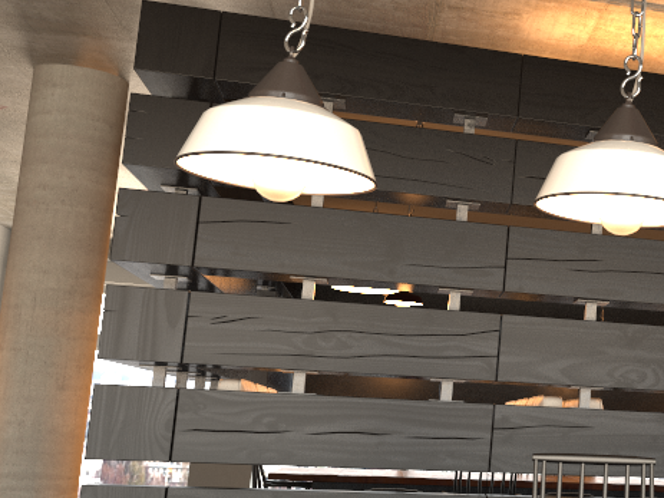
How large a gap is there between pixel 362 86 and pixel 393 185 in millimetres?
440

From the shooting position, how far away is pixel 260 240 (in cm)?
533

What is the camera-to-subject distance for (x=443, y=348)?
5.23 m

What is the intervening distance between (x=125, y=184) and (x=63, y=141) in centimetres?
398

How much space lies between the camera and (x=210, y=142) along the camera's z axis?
7.87ft

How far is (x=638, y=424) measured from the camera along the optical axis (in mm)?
5149

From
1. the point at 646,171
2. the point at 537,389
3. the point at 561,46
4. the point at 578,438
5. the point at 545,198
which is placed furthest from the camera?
the point at 537,389

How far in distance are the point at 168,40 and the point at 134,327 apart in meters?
1.17

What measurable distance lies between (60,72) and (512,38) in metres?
2.96

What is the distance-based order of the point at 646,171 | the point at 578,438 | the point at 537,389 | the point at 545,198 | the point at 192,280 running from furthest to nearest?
the point at 537,389
the point at 192,280
the point at 578,438
the point at 545,198
the point at 646,171

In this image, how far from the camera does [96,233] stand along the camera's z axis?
809cm

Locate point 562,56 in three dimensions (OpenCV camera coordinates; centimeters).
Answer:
(117, -104, 649)

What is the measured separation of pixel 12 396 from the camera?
25.8ft

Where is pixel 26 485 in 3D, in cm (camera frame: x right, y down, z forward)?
(-158, 134, 779)

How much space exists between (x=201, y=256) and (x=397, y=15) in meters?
1.71

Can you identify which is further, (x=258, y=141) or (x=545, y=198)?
(x=545, y=198)

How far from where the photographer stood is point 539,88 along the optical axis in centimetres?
537

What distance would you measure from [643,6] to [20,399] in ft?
19.5

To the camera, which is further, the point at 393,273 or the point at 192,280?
the point at 192,280

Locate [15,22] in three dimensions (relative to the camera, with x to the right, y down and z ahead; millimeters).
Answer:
(-1533, -1181, 7384)

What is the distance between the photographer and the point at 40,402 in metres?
7.86

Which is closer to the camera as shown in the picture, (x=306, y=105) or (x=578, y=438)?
(x=306, y=105)

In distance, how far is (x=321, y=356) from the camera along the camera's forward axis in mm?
5254
